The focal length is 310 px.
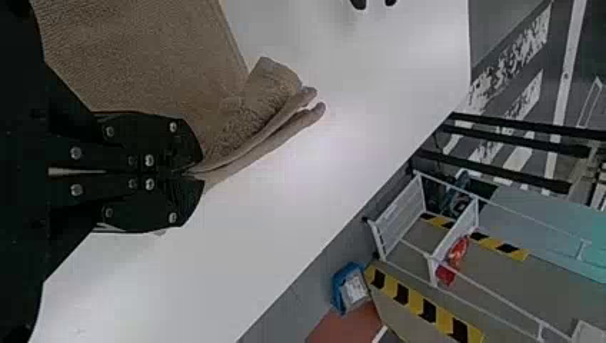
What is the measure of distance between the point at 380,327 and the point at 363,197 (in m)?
2.559

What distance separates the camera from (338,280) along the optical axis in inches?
77.30

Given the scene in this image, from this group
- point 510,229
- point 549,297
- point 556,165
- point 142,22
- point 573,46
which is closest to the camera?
point 142,22

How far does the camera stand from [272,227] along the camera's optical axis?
1.417 ft

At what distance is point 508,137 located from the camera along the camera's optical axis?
2011 millimetres

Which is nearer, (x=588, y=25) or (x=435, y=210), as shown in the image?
(x=435, y=210)

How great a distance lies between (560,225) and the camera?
1996 millimetres

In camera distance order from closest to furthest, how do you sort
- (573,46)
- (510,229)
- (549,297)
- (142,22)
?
(142,22) → (549,297) → (510,229) → (573,46)

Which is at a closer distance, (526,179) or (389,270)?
(526,179)

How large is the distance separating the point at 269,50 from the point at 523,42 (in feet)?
11.438

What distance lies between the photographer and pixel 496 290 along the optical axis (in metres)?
1.815

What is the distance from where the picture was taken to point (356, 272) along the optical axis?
1996mm

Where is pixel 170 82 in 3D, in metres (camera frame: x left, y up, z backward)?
(0.126, 0.081, -0.285)

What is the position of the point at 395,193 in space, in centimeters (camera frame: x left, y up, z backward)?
(-61.5, -16.5, -218.2)

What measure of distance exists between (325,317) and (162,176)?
2.178 meters

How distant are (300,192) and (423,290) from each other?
1.814m

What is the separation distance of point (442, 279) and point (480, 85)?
5.595 ft

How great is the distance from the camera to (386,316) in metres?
2.416

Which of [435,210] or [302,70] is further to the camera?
[435,210]

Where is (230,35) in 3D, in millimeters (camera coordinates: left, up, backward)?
(78, 137, -312)

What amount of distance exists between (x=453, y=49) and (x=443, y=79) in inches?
2.44

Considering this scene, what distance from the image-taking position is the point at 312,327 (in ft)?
6.609

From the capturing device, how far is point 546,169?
4.911 m
